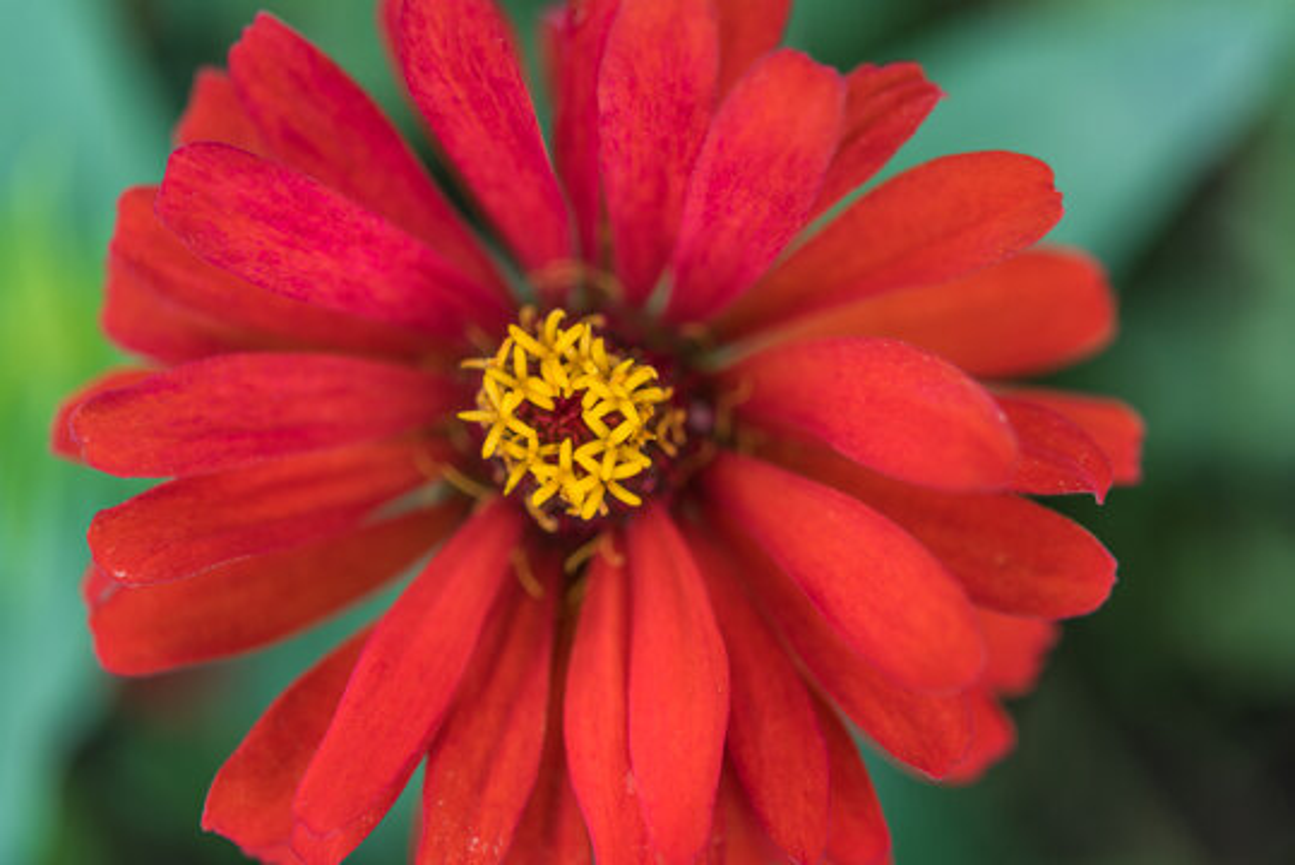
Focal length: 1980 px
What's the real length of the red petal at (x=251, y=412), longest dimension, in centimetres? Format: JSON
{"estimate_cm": 2.6}
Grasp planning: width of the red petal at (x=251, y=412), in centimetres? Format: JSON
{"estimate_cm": 0.7}
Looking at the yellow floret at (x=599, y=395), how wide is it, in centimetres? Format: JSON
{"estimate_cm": 1.3}
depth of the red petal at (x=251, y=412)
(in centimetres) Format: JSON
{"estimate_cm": 13.6}
